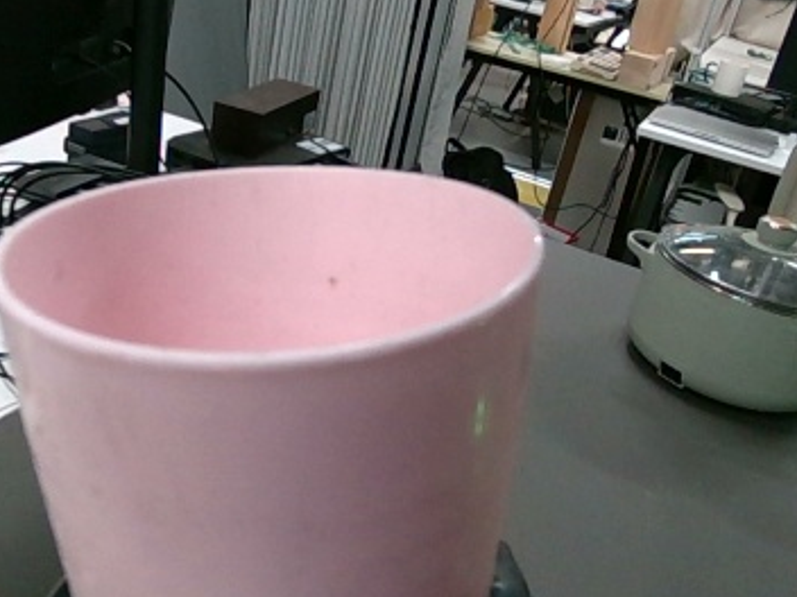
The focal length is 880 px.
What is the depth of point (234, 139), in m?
1.280
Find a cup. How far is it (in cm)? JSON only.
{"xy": [268, 487], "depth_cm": 8.8}
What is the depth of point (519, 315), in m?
0.097
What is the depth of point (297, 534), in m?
0.092
